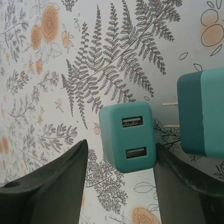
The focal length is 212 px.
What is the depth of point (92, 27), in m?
0.188
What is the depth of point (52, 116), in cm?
26.3
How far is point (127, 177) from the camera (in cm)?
17.8
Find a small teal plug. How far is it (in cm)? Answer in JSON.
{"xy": [127, 137], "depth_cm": 12.2}
